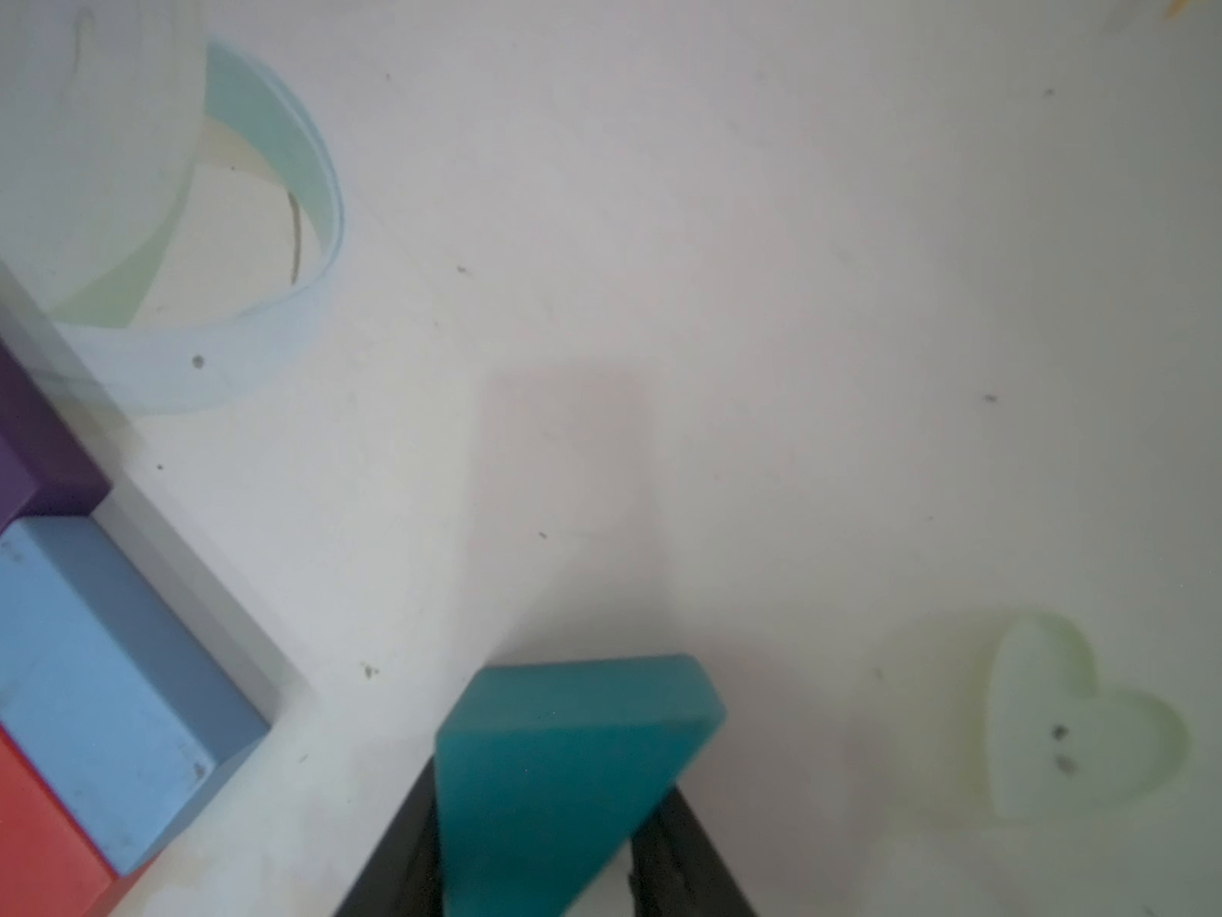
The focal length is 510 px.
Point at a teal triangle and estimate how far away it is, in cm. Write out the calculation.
Pixel: (566, 746)
Edge pixels: (437, 797), (674, 782)
Size in pixels = √((674 - 437)² + (797 - 782)²) = 237 px
True size ≈ 3.4 cm
Distance = focal length · true size / size in pixels = 510 · 3.4 / 237 = 7.3 cm
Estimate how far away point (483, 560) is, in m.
0.10
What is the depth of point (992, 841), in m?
0.09
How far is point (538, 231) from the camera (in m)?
0.10
